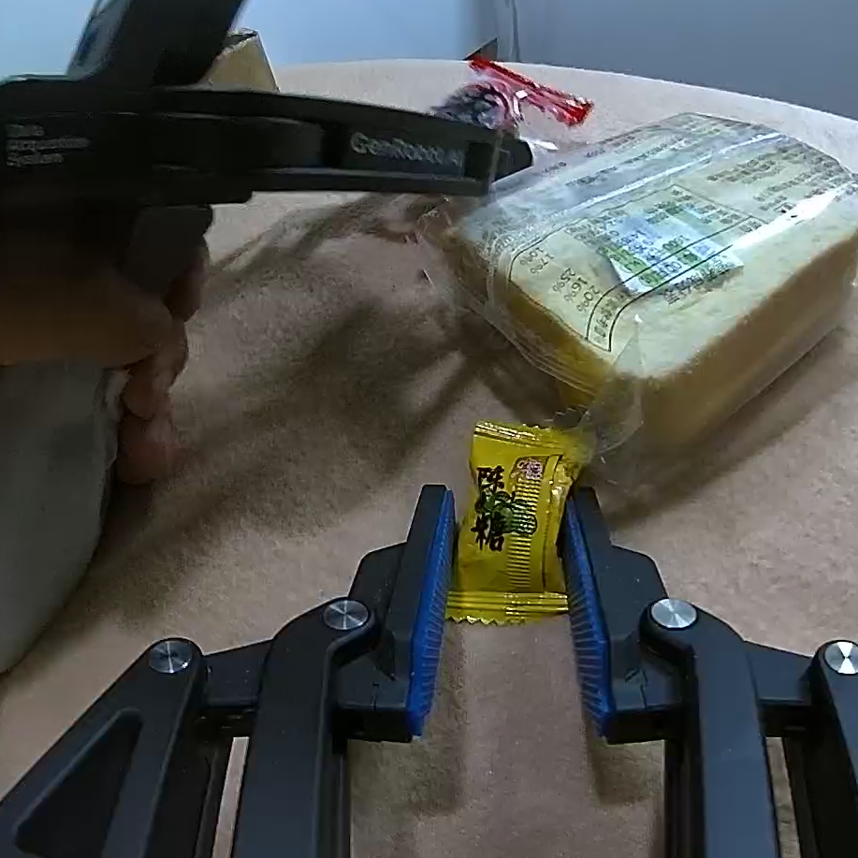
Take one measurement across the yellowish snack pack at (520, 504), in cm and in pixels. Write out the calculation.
True size ~ 4.3 cm
Edge pixels: (504, 623), (532, 426)
Apparent size = sqrt((532 - 504)**2 + (623 - 426)**2) = 199 px
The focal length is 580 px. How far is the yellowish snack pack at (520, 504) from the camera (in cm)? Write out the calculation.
Depth = focal length * true size / apparent size = 580 * 4.3 / 199 = 12.5 cm
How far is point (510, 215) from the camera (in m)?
0.148
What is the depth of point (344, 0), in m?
0.486
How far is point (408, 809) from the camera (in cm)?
8.6
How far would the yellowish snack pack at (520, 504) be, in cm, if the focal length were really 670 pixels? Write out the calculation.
Depth = focal length * true size / apparent size = 670 * 4.3 / 199 = 14.5 cm
